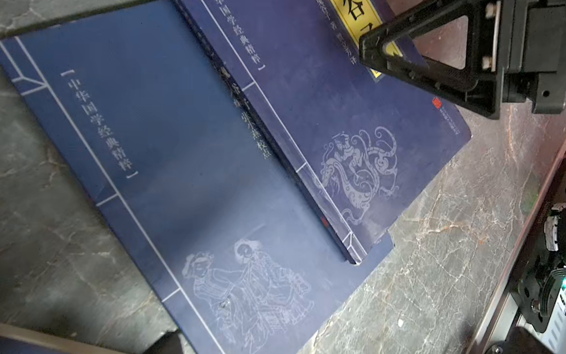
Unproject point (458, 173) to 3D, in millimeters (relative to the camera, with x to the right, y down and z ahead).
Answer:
(159, -3, 272)

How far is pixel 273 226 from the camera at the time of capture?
189 mm

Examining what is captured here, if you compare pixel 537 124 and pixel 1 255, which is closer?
pixel 1 255

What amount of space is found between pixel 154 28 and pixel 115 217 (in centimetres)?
8.5

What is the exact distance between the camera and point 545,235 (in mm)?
306

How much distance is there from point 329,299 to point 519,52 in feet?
0.528

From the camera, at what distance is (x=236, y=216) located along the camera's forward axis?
18.1 centimetres

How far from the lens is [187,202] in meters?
0.172

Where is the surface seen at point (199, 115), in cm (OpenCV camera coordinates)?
(-4.1, -3.0, 17.7)

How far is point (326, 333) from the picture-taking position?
0.689 feet

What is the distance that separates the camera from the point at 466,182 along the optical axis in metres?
0.276

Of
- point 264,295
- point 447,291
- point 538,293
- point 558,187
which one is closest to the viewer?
point 264,295

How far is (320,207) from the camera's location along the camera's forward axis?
0.196 metres

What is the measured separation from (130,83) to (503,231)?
33.1 centimetres

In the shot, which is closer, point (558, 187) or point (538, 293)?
point (538, 293)

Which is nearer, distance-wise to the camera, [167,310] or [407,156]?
[167,310]

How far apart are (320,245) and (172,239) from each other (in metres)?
0.081

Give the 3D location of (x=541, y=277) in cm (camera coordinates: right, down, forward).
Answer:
(26.3, 9.6, 29.4)

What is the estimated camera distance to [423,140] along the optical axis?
0.737 ft

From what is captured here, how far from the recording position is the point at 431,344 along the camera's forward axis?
0.806 ft

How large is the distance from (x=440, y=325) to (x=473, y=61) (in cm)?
20.0

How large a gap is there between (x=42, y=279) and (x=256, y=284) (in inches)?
3.50

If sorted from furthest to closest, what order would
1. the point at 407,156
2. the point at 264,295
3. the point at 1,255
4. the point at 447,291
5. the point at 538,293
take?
the point at 538,293 > the point at 447,291 > the point at 407,156 > the point at 264,295 > the point at 1,255
